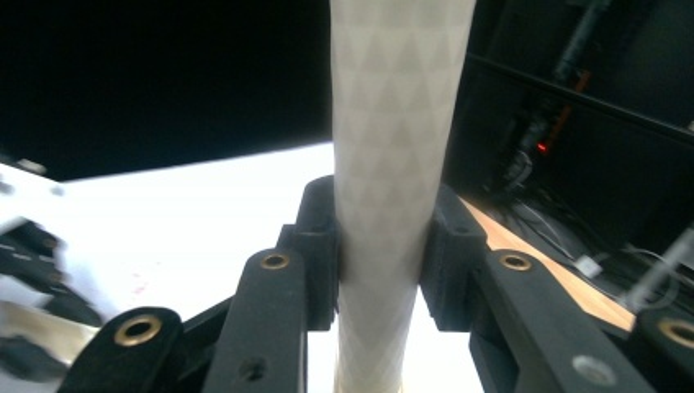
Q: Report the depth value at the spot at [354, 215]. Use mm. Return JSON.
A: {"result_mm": 79}
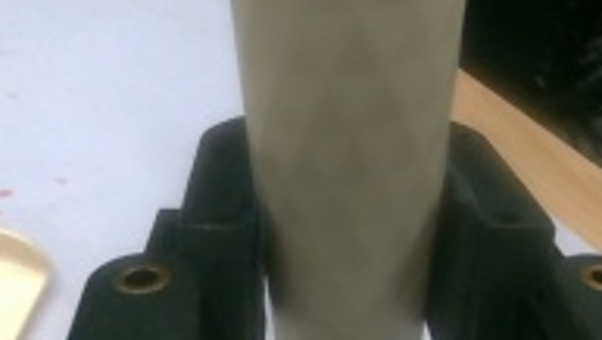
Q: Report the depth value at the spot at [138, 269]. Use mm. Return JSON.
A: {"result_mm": 73}
